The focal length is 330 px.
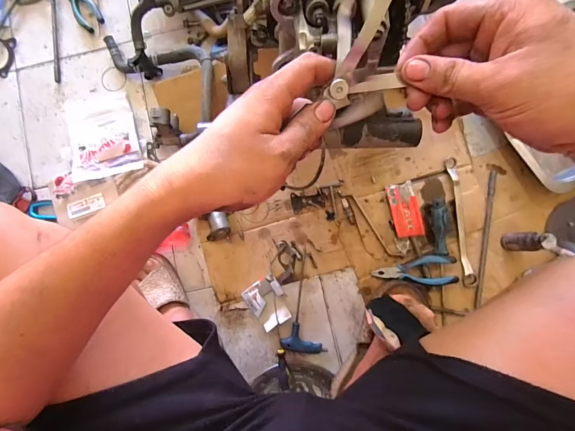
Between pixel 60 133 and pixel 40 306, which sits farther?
pixel 60 133

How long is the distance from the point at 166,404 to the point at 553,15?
16.26 inches

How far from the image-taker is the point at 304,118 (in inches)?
8.97

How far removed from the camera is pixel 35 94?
754 mm

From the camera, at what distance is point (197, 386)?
1.143ft

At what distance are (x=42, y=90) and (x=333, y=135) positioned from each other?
753 mm

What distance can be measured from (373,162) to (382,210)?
10.3 centimetres

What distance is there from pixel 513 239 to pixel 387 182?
0.26m

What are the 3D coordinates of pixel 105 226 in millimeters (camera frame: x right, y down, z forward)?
(-115, 7, 199)

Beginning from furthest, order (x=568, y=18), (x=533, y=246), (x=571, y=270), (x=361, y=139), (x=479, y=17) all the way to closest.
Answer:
1. (x=533, y=246)
2. (x=361, y=139)
3. (x=571, y=270)
4. (x=479, y=17)
5. (x=568, y=18)

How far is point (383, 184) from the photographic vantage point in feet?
2.40

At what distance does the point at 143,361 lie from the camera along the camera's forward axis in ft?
1.09

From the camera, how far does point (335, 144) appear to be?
0.44 meters

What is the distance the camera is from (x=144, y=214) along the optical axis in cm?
19.8

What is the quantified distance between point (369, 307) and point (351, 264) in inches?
4.33

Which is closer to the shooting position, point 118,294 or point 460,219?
point 118,294

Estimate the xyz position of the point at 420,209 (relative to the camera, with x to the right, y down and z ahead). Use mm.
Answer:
(276, -12, 728)

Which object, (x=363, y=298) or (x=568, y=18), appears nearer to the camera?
(x=568, y=18)

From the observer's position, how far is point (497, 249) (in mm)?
729

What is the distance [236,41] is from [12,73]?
2.322 feet

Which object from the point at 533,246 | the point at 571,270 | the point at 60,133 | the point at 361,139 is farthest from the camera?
the point at 60,133

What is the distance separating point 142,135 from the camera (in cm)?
74.4

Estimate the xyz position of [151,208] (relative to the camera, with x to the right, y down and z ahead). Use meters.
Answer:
(-0.084, -0.004, 0.198)
